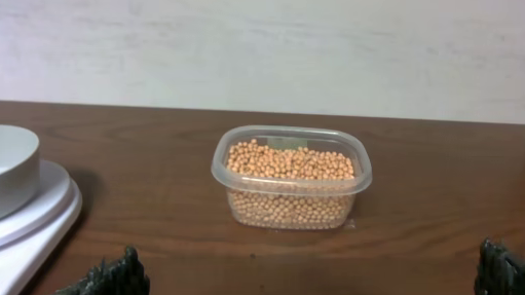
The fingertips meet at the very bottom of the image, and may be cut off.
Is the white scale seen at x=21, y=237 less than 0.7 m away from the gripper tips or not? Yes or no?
yes
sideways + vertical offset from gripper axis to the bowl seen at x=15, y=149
0.281 m left / 0.050 m down
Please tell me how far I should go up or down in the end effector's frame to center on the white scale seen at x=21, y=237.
0.102 m down
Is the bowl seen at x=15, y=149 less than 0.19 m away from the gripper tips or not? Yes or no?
no
